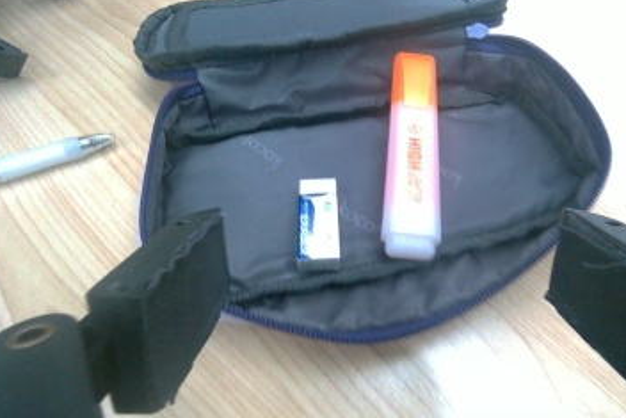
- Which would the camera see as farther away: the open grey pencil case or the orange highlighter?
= open grey pencil case
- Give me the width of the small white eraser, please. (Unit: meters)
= 0.017
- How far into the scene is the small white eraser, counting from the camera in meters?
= 0.170
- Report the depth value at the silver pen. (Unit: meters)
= 0.195
